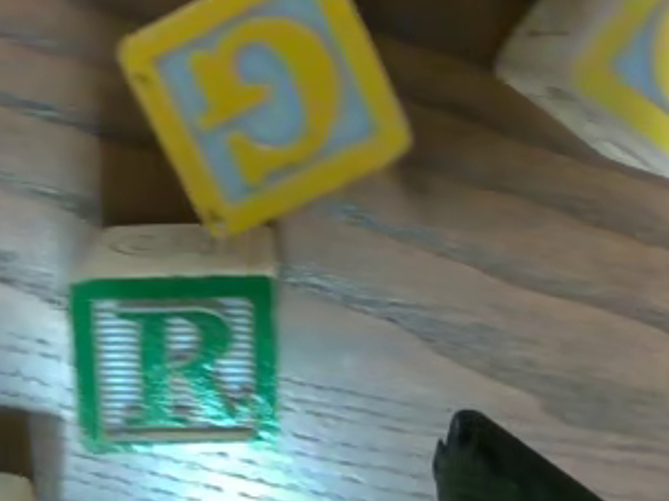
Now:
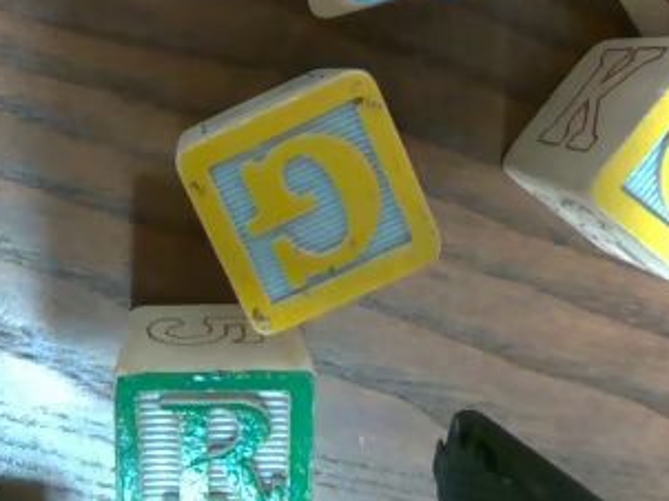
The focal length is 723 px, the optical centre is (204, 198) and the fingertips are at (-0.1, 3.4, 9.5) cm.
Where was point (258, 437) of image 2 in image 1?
[220, 348]
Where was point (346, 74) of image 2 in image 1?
out of view
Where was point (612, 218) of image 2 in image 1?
[599, 105]
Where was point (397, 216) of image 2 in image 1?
[359, 105]
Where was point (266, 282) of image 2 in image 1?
[220, 180]
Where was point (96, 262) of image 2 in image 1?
[66, 180]
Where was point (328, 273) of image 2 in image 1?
[287, 169]
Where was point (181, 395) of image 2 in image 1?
[138, 303]
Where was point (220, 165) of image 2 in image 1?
[166, 55]
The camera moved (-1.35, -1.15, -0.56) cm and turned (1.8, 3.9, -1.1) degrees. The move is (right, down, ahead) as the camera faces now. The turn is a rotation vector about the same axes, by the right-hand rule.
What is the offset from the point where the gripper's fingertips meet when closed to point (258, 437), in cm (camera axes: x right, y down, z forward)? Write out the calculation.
In image 1: (220, 348)
Lens distortion: small
With the camera's turn undone = (220, 348) rotated by (-1.8, -3.9, 1.1) degrees = (168, 372)
Shift in x = 168 - 258 = -90 px
Pixels from centre = 168 - 204 = -36 px
Depth = (focal length * move right - pixels from centre * move ahead) / shift = (723 * (-1.35) - (-36) * (-0.56)) / (-90) = (-976.05 - 20.16) / (-90) = -996.21 / (-90) = 11.1 cm
Right of the camera = (x - centre x) * depth / focal length = (258 - 204) * 11.1 / 723 = 0.8 cm
Down from the camera = (y - centre y) * depth / focal length = (437 - 198) * 11.1 / 723 = 3.7 cm
Offset = (right, down, depth) - fingertips = (0.8, 3.7, 11.1) - (-0.1, 3.4, 9.5) = (0.9, 0.3, 1.6) cm
Between the fingers? maybe
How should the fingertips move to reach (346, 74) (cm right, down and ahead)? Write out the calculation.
In image 1: out of view, so can't triangulate
Depth ~ 10.0 cm
Right of the camera = (x - centre x) * depth / focal length = (346 - 204) * 10.0 / 723 = 2.0 cm
Down from the camera = (y - centre y) * depth / focal length = (74 - 198) * 10.0 / 723 = -1.7 cm
Offset = (right, down, depth) - fingertips = (2.0, -1.7, 10.0) - (-0.1, 3.4, 9.5) = (2.1, -5.1, 0.5) cm
Between the fingers? no
